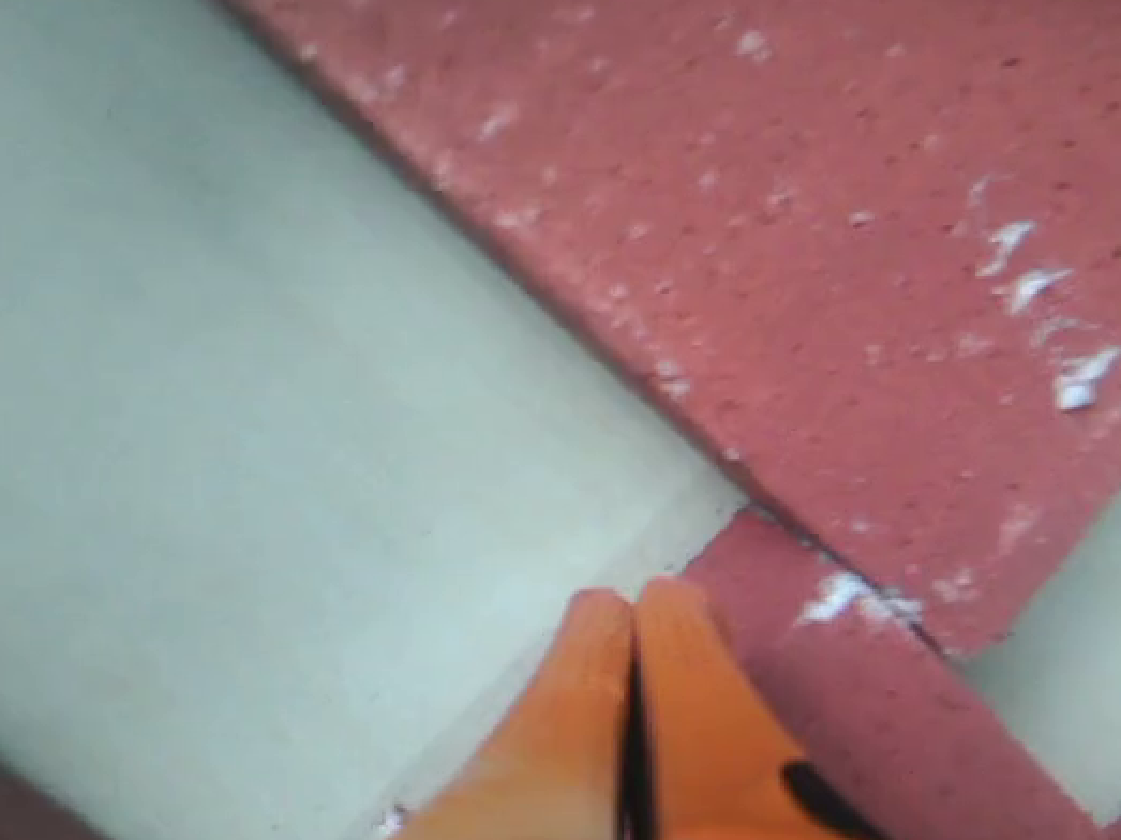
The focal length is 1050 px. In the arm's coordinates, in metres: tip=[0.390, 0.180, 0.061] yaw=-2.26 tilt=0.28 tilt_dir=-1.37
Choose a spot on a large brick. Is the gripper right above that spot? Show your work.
Large brick: at (884, 174)
Going straight down, the gripper lands at: (560, 500)
Offset right in the picture ≈ 0.040 m
Offset up in the picture ≈ 0.058 m
Picture right, in the arm's axes = (cos(yaw), sin(yaw)) = (cos(-2.26), sin(-2.26)) = (-0.636, -0.772)
Picture up, in the arm's axes = (-sin(yaw), cos(yaw)) = (0.772, -0.636)
Move = offset right · picture right + offset up · picture up = 0.040 · (-0.636, -0.772) + 0.058 · (0.772, -0.636) = (0.019, -0.068) m
Target = tip + move = (0.390, 0.180) + (0.019, -0.068) = (0.409, 0.112) m
Length of the move = √(0.019² + (-0.068)²) = 0.071 m
Lined up (within 0.02 m)? 0.071 ≥ 0.02, so no
